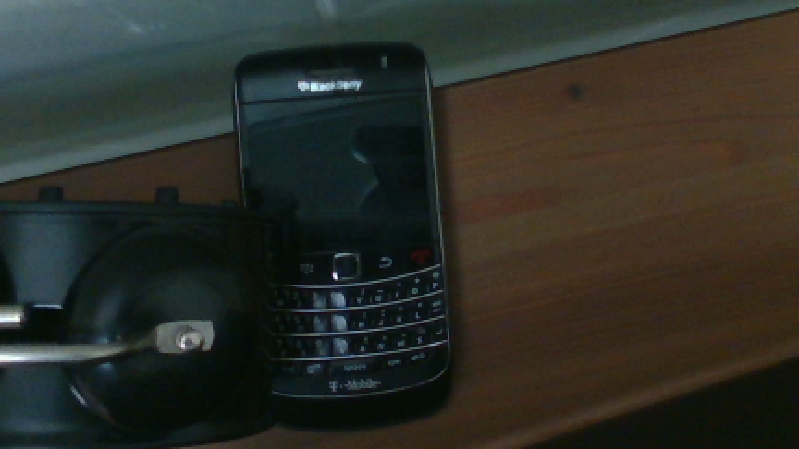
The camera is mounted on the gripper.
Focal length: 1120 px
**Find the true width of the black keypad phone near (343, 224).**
approx. 4.7 cm

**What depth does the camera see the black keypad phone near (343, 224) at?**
approx. 33.3 cm

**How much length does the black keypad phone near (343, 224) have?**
approx. 10.4 cm

